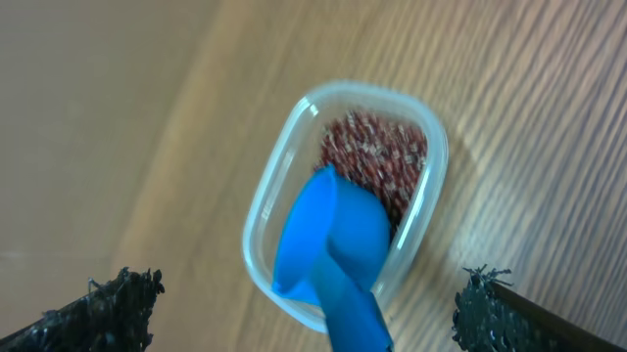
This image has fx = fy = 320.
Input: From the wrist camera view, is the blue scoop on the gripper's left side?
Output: No
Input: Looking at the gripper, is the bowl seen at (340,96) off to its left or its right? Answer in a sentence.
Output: The bowl is positioned to the gripper's right.
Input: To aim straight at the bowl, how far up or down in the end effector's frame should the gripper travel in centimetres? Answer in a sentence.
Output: In end-effector coordinates, the vertical delta from the gripper's pointing axis to the bowl is 2.8 centimetres up.
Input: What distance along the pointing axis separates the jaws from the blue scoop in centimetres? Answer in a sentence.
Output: The along-axis distance from the fingertips to the blue scoop works out to 6.2 centimetres.
